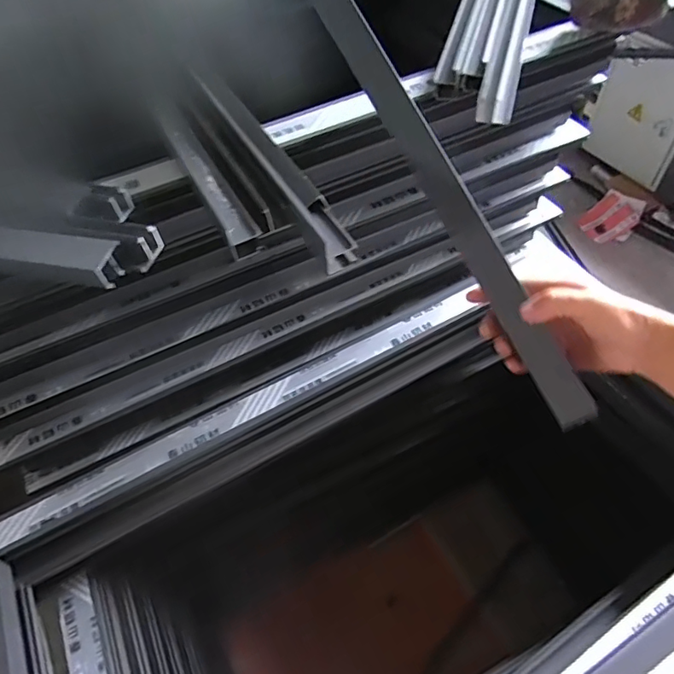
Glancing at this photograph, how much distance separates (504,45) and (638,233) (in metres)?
1.814

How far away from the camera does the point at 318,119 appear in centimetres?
54.4

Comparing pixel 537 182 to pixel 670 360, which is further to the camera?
pixel 537 182

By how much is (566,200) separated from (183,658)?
2.045 metres

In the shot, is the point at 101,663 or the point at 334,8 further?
the point at 101,663

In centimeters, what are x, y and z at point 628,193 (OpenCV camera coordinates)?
(125.5, -61.9, 217.5)

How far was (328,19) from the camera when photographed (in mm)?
474

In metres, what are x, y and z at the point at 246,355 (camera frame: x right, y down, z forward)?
(-0.142, 0.029, 0.802)

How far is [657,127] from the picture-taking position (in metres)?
1.982

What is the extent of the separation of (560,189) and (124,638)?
2.097m

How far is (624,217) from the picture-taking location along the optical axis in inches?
81.47

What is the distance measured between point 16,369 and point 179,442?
0.224m

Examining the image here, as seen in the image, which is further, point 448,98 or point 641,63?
point 641,63

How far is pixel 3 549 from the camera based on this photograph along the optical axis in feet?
1.952

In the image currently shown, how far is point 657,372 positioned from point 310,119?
418 millimetres

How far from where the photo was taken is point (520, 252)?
968 millimetres

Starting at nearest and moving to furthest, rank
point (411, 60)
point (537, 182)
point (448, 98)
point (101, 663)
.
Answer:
1. point (448, 98)
2. point (101, 663)
3. point (537, 182)
4. point (411, 60)

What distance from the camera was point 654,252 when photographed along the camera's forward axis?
2.029m

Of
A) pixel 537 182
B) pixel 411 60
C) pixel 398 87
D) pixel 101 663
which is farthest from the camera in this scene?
pixel 411 60

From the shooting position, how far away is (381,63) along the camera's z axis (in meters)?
0.465

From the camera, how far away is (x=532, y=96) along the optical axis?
2.249 ft

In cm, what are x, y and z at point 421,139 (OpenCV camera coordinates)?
(7.6, -17.8, 45.6)

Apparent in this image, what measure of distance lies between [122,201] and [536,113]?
0.575 m
